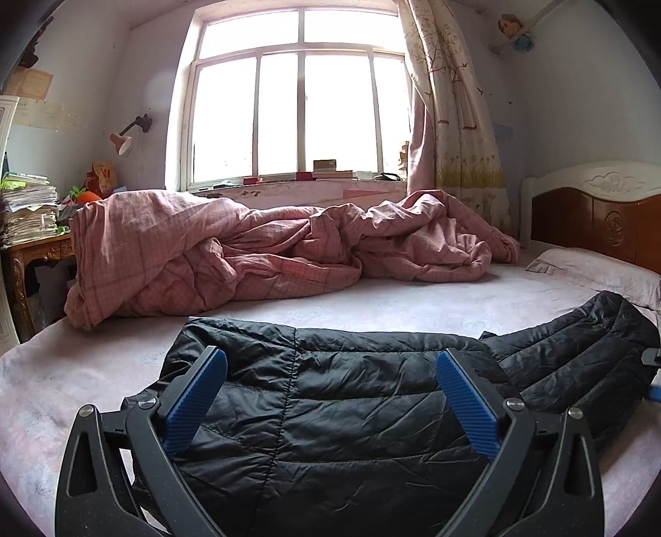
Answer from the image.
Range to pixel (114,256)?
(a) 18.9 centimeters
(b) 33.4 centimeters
(b)
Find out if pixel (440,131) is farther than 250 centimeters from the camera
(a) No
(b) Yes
(a)
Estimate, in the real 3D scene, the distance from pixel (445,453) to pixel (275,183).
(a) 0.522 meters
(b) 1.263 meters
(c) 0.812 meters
(b)
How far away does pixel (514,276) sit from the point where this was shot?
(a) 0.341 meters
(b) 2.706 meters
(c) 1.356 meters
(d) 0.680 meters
(d)
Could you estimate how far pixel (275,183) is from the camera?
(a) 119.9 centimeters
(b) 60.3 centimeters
(a)
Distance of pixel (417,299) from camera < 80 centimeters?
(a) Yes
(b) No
(a)
